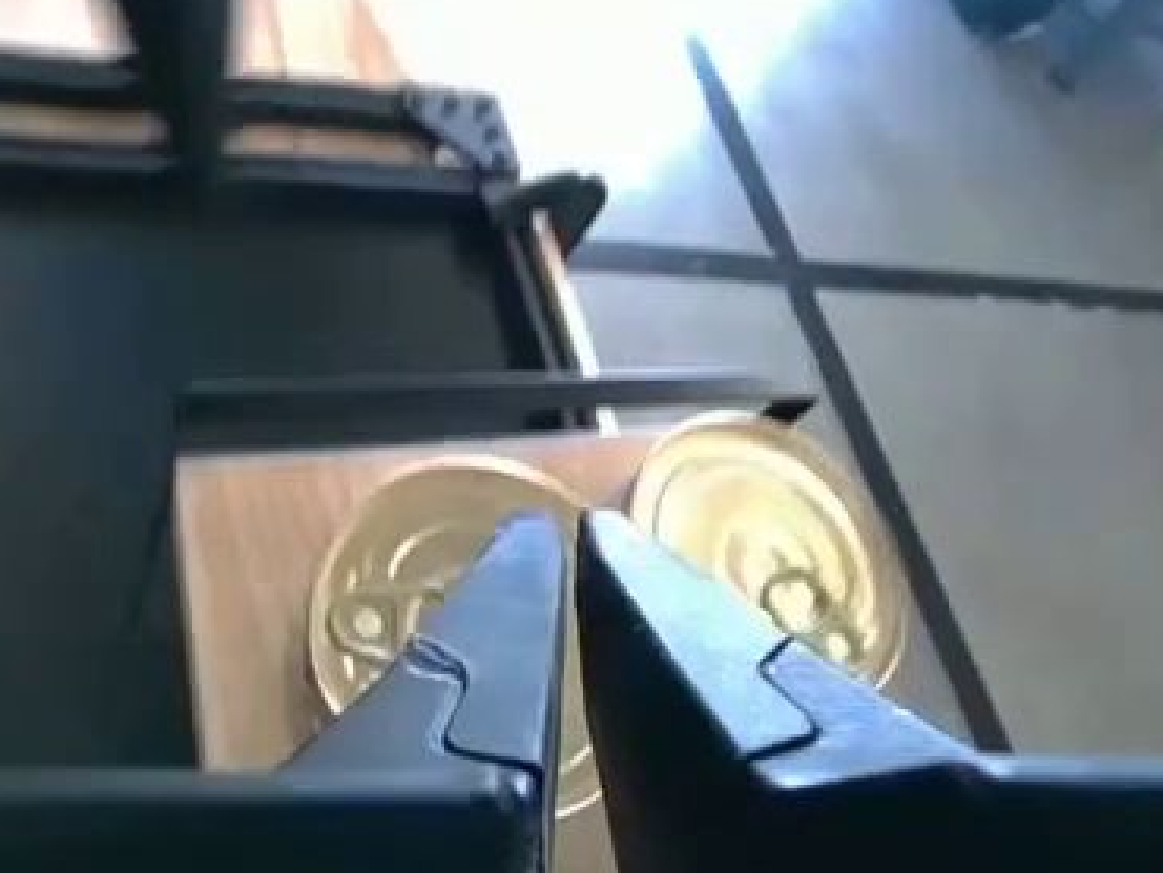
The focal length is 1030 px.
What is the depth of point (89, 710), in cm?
37.5
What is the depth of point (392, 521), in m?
0.245
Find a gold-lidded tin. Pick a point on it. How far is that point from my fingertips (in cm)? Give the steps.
Where the fingertips would meet: at (591, 568), depth ≈ 10.9 cm
Gold-lidded tin: at (742, 499), depth ≈ 28.6 cm
Ahead = object depth - fingertip depth = 28.6 - 10.9 = 17.7 cm
Right of the fingertips ≈ 5.9 cm
Down from the fingertips ≈ 1.1 cm
Total distance = √(ahead² + right² + down²) = √(17.7² + 5.9² + 1.1²) = 18.7 cm
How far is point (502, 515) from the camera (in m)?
0.256
